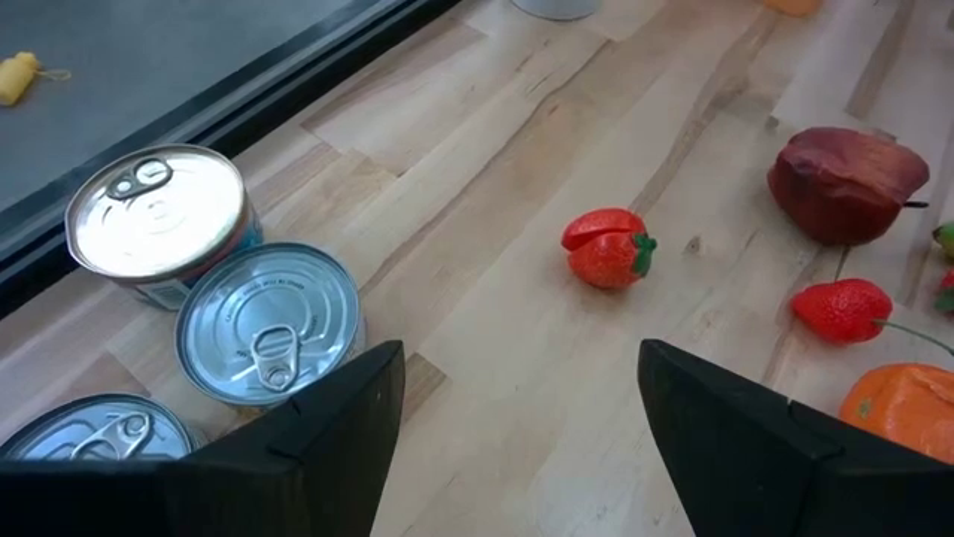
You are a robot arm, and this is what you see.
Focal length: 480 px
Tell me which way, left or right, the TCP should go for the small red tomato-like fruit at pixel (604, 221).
Right
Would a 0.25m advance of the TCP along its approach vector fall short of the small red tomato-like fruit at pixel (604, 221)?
Nope
